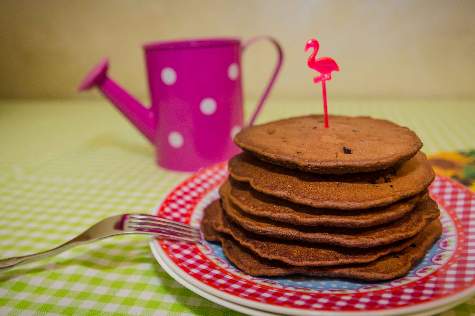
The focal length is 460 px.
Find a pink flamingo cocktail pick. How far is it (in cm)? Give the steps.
Position in the image: (322, 69)
Endpoints: (315, 39), (327, 127)
Size in the image = sqrt((327 - 315)^2 + (127 - 39)^2) = 89 px
True size: about 5.3 cm
Distance from the camera = focal length * true size / size in the image = 460 * 5.3 / 89 = 27.4 cm
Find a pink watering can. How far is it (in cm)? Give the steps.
Position in the image: (188, 100)
Endpoints: (80, 90), (272, 84)
Size in the image = sqrt((272 - 80)^2 + (90 - 84)^2) = 192 px
True size: about 16.0 cm
Distance from the camera = focal length * true size / size in the image = 460 * 16.0 / 192 = 38.3 cm
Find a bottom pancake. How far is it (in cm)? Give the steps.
Position in the image: (340, 271)
Endpoints: (205, 237), (418, 259)
Size in the image = sqrt((418 - 205)^2 + (259 - 237)^2) = 214 px
True size: about 10.8 cm
Distance from the camera = focal length * true size / size in the image = 460 * 10.8 / 214 = 23.2 cm
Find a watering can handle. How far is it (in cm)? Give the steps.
Position in the image: (274, 74)
Endpoints: (251, 125), (267, 35)
Size in the image = sqrt((267 - 251)^2 + (125 - 35)^2) = 91 px
True size: about 8.2 cm
Distance from the camera = focal length * true size / size in the image = 460 * 8.2 / 91 = 41.5 cm
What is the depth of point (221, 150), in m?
0.396
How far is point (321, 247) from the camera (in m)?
0.230
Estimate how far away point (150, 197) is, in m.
0.355
